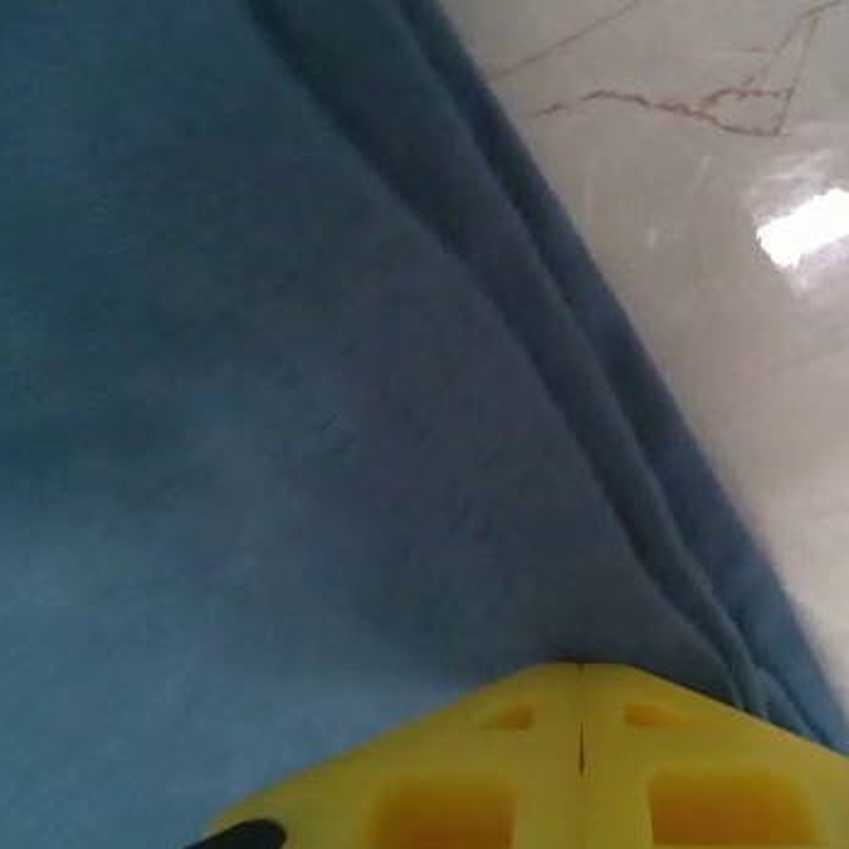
Do we move right or left to line up with the fabric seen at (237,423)? Answer: Left.
Find the depth of the fabric. A rough figure will do. Answer: About 8 cm.
